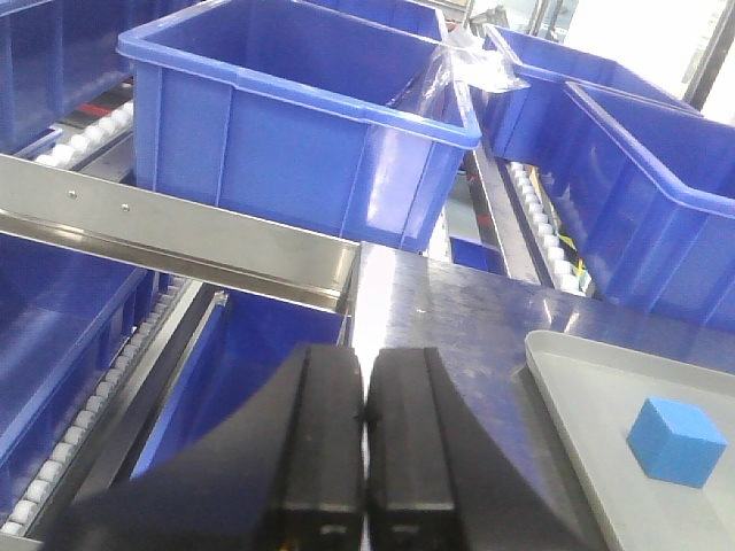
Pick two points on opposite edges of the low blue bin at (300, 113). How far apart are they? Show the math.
Real size ≈ 31.9 cm
Endpoints: (135, 73), (462, 154)
Size in the image = √((462 − 135)² + (154 − 73)²) = 337 px
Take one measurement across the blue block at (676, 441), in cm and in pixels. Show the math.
Real size ≈ 5.1 cm
Endpoints: (658, 478), (694, 406)
Size in the image = √((694 − 658)² + (478 − 406)²) = 80 px
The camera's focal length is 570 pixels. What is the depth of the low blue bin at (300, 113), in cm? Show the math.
Distance from the camera = focal length × real size / size in the image = 570 × 31.9 / 337 = 54.0 cm
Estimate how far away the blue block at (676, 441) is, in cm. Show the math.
Distance from the camera = focal length × real size / size in the image = 570 × 5.1 / 80 = 36.3 cm
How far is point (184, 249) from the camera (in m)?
0.602
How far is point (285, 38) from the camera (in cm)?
92.4
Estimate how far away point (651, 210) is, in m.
0.604
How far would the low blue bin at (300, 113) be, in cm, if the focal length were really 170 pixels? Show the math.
Distance from the camera = focal length × real size / size in the image = 170 × 31.9 / 337 = 16.1 cm
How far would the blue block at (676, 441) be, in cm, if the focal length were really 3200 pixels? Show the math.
Distance from the camera = focal length × real size / size in the image = 3200 × 5.1 / 80 = 204.0 cm
